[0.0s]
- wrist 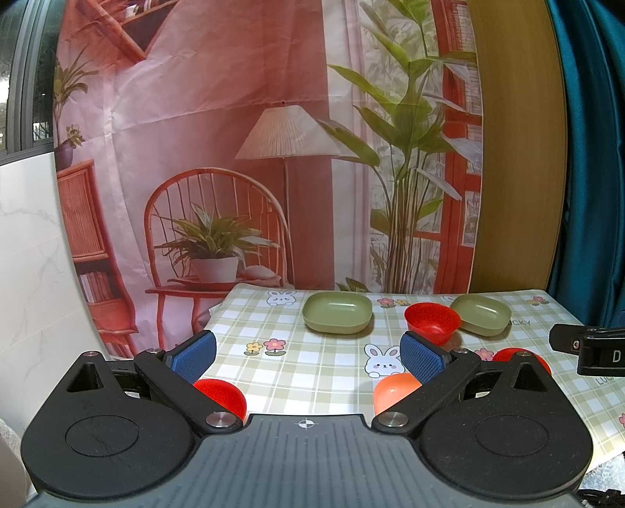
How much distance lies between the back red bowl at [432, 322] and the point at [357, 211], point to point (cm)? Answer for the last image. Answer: I get 34.7 cm.
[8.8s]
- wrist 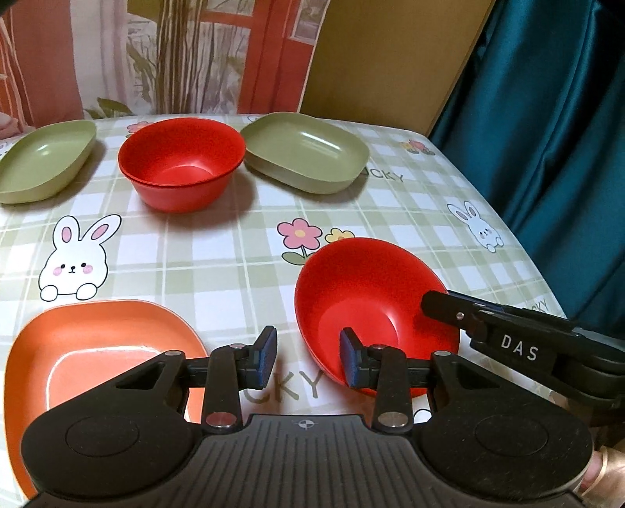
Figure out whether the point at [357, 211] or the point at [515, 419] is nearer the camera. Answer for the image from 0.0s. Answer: Looks like the point at [515, 419].
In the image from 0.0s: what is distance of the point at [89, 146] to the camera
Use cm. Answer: Roughly 63.0 cm.
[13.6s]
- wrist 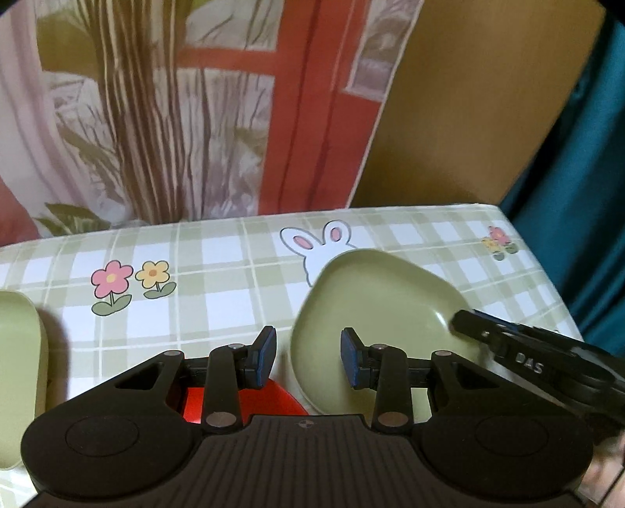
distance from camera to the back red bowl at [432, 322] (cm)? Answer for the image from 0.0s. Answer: 57.2 cm.
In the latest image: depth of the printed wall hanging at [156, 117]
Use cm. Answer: I'd estimate 20.9 cm.
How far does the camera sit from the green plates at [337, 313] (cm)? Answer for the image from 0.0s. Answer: Maybe 68.5 cm.
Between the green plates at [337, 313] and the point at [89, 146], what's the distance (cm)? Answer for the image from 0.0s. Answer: Roughly 86.4 cm in a straight line.
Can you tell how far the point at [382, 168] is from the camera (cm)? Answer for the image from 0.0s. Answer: Looks like 68.5 cm.
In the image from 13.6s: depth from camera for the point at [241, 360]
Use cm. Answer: Around 9.5 cm.
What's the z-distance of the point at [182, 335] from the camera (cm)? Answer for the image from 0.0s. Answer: I'd say 89.7 cm.
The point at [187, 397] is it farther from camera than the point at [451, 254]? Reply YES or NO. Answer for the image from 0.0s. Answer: NO
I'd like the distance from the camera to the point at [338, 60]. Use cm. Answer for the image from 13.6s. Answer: 20.7 cm.
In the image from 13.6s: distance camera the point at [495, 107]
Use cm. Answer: 27.6 cm, roughly.
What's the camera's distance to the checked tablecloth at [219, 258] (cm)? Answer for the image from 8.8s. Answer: Approximately 23.6 cm.
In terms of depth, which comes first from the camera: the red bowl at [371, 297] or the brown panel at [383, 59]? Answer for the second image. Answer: I'd say the red bowl.
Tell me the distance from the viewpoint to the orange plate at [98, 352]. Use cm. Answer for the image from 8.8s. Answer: Close to 15.1 cm.
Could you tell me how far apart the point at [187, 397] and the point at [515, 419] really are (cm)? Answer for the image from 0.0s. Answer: Roughly 8.3 cm in a straight line.
